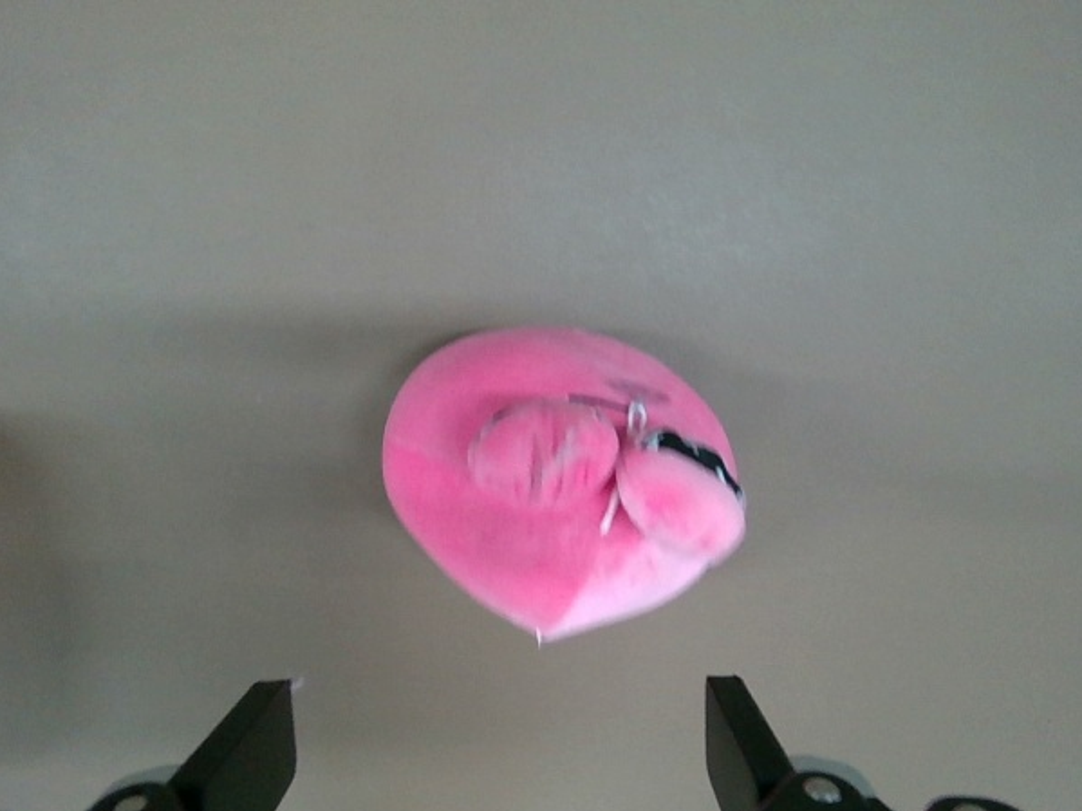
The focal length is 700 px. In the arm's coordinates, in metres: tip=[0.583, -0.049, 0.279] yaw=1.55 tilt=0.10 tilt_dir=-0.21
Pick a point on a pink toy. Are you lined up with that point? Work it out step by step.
Pink toy: at (560, 470)
Going straight down, the gripper lands at: (522, 512)
Offset right in the image ≈ 0.015 m
Offset up in the image ≈ 0.024 m
Image right, in the arm's axes = (cos(yaw), sin(yaw)) = (cos(1.55), sin(1.55)) = (0.021, 1.000)
Image up, in the arm's axes = (-sin(yaw), cos(yaw)) = (-1.000, 0.021)
Move = offset right * image right + offset up * image up = 0.015 * (0.021, 1.000) + 0.024 * (-1.000, 0.021) = (-0.024, 0.016) m
New position = tip + move = (0.583, -0.049) + (-0.024, 0.016) = (0.559, -0.033) m
Distance to move = sqrt((-0.024)^2 + 0.016^2) = 0.029 m
Lined up (within 0.02 m)? 0.029 >= 0.02, so no
